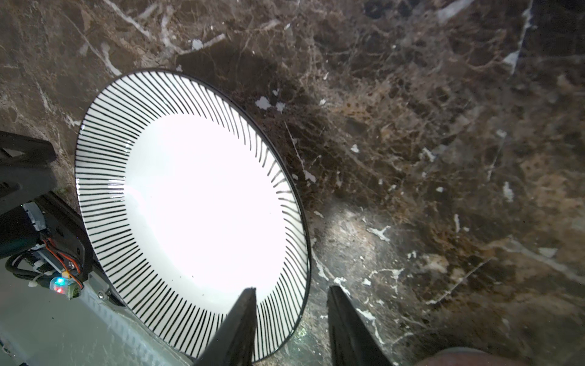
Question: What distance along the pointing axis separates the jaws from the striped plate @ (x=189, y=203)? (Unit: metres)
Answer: 0.078 metres

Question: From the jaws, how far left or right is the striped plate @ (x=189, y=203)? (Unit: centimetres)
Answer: 8.0 centimetres to the left

